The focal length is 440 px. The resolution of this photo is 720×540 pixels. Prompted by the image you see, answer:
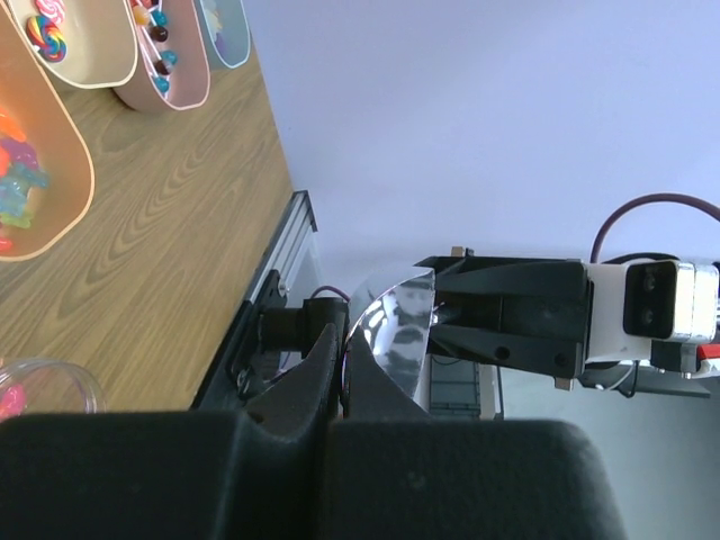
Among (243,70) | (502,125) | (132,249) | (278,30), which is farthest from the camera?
(502,125)

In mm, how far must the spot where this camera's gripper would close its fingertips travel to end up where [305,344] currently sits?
453

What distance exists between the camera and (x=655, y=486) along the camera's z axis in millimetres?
2179

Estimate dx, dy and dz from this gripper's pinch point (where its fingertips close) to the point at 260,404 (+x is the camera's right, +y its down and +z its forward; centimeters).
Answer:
(-1.2, 0.5, -6.9)

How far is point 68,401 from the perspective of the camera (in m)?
0.316

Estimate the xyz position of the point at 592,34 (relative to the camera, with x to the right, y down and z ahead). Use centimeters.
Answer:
(31.9, -33.5, 60.5)

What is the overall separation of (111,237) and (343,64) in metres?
0.462

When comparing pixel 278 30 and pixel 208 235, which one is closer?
pixel 208 235

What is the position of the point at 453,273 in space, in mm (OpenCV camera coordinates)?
(58, -1, 283)

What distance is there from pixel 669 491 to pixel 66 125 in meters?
2.804

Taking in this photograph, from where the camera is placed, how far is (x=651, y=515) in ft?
6.945

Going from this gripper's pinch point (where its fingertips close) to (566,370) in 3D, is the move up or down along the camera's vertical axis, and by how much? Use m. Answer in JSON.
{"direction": "down", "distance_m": 0.035}

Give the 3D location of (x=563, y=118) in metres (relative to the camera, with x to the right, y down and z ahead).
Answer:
(0.313, -0.245, 0.684)

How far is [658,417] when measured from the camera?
92.75 inches

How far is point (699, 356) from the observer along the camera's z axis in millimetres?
217

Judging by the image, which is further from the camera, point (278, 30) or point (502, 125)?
point (502, 125)

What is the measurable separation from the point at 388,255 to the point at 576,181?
370 millimetres

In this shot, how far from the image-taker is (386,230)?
33.96 inches

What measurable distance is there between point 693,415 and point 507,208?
2337mm

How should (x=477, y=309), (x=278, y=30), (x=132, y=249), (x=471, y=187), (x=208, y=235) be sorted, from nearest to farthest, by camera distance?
(x=477, y=309) < (x=132, y=249) < (x=208, y=235) < (x=278, y=30) < (x=471, y=187)

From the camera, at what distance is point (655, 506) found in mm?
2135

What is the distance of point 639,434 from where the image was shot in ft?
7.604

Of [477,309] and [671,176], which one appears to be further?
[671,176]

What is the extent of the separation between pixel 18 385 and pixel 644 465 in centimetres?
272.6

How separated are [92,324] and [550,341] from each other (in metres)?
0.328

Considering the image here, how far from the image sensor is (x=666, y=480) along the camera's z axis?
7.183 feet

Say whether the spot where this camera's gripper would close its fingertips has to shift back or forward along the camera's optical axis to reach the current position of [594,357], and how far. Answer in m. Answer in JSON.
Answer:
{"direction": "forward", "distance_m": 0.105}
